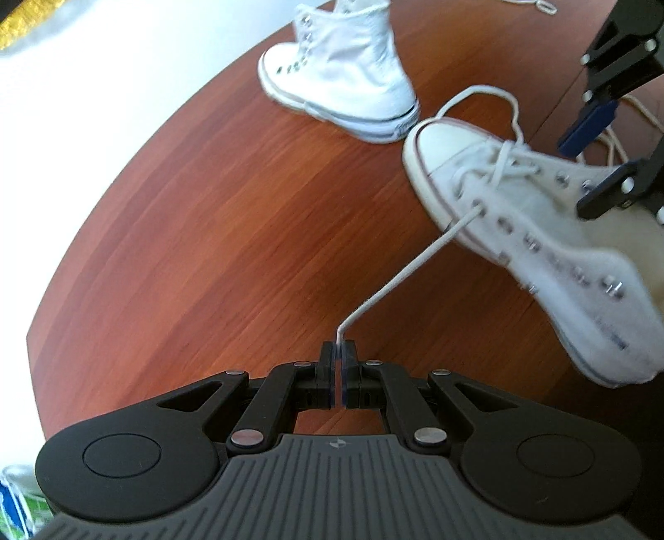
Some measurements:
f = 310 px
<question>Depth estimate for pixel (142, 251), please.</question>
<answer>31.5 cm</answer>
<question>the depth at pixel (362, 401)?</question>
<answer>10.2 cm</answer>
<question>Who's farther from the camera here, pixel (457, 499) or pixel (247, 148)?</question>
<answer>Pixel (247, 148)</answer>
